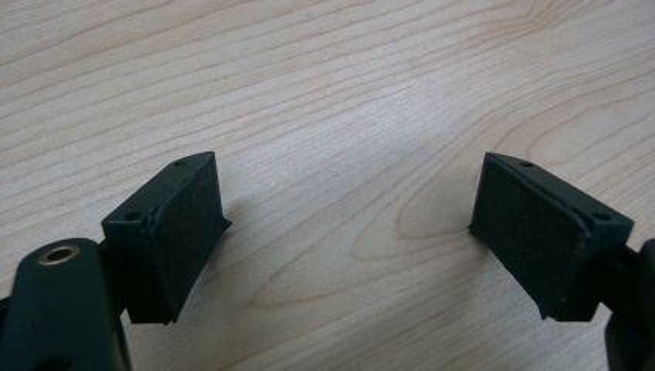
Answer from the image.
Q1. Where along the depth axis is point (215,79), counting from the camera (cm)?
A1. 12.4 cm.

Q2. What's the depth of point (119,107) in this frame (cm)?
A2. 11.9 cm.

Q3. What's the range from the camera to point (22,48) (cm)?
A3. 13.0 cm.

Q4. What's the depth to point (556,142) (cm)?
A4. 11.4 cm.

Q5. Where along the depth axis is point (624,163), counting from the camera (cm)?
A5. 11.2 cm.

Q6. Give an estimate of the distance between point (624,163) and point (556,142). Report lengths in cm.
A6. 2.2 cm.

Q7. Can you tell how far point (95,74) is from the camera (cm)?
A7. 12.5 cm.

Q8. What is the direct line distance between point (119,107) and point (215,79) (cm)?
A8. 3.5 cm.

